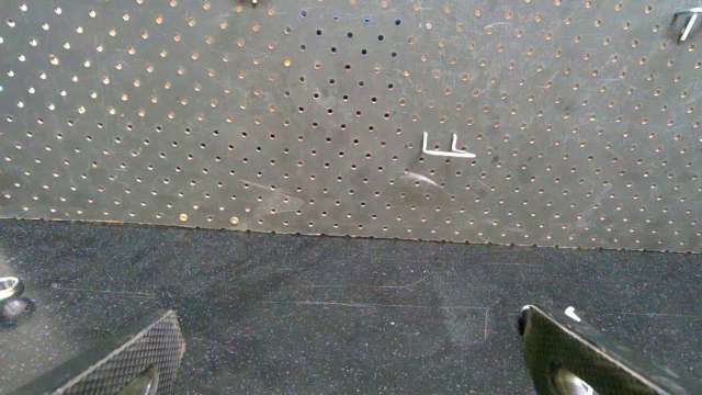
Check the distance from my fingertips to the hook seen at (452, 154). About 10.9 inches straight-line.
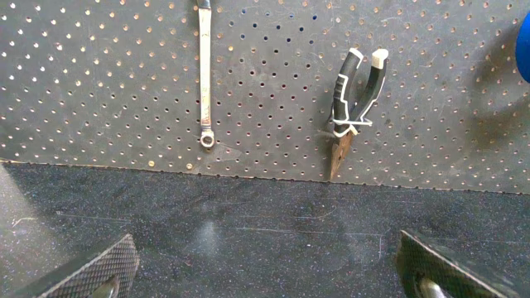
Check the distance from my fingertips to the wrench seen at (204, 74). About 10.1 inches straight-line.
